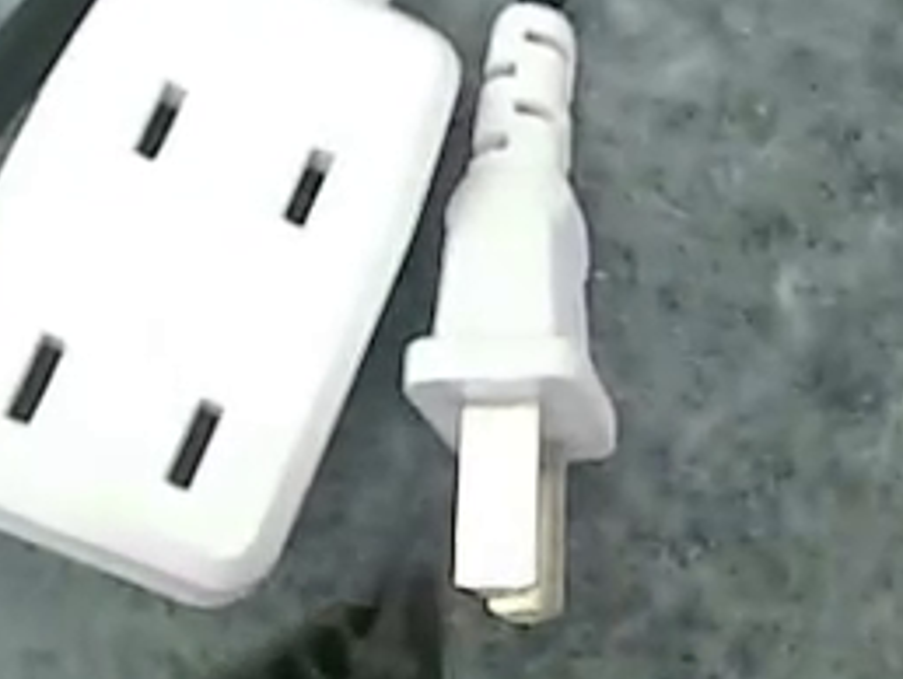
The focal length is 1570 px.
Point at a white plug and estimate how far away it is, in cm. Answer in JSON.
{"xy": [502, 376], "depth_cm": 12.2}
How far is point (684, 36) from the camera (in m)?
0.150
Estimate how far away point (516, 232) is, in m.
0.129
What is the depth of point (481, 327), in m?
0.124
